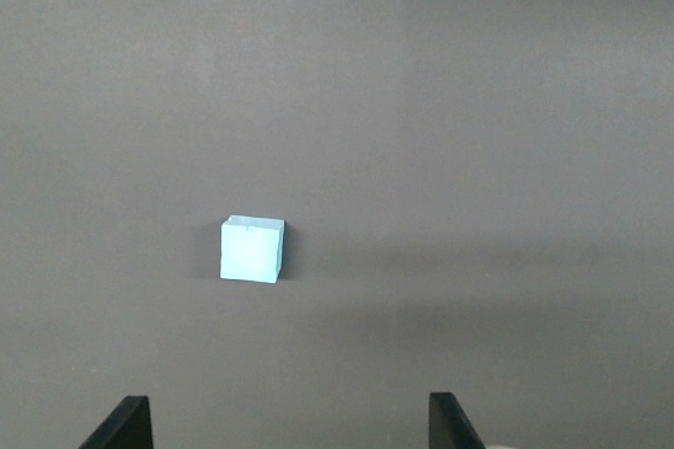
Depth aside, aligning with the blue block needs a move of 7 centimeters to the left and 4 centimeters up.
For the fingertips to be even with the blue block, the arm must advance 34 centimeters.
